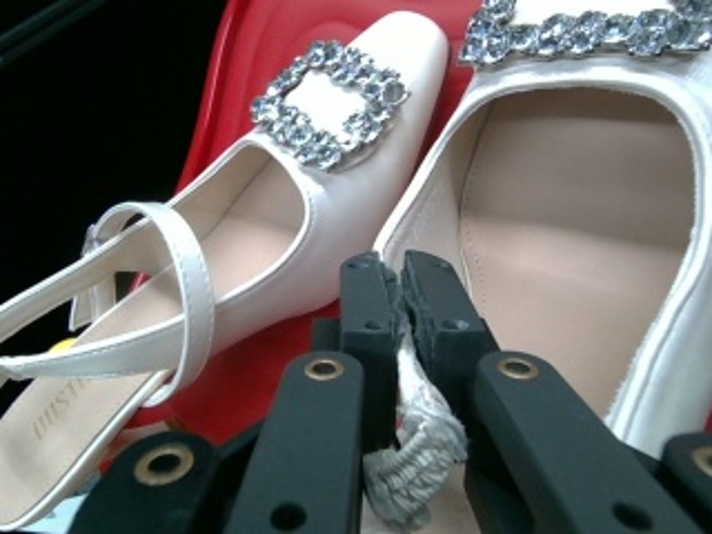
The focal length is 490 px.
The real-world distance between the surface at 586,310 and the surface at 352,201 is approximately 0.08 m.
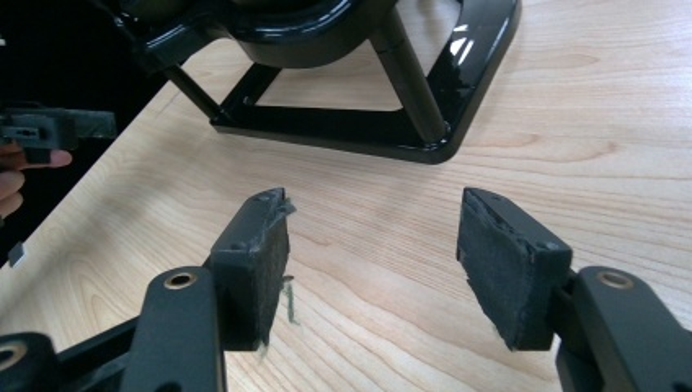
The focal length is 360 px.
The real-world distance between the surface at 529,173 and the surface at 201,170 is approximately 0.28 m.
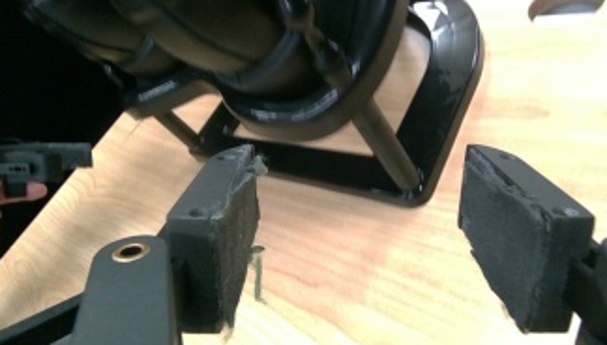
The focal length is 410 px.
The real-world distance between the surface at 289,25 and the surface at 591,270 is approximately 0.14 m.
